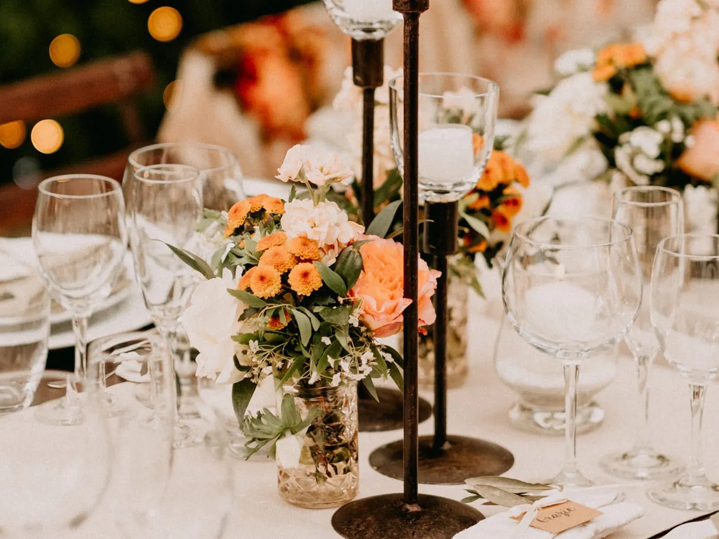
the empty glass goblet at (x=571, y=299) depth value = 1.65 m
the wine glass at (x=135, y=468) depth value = 1.38 m
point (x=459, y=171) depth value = 1.73 m
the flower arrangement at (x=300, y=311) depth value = 1.63 m
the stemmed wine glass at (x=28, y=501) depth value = 1.37 m
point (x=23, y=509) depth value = 1.37 m
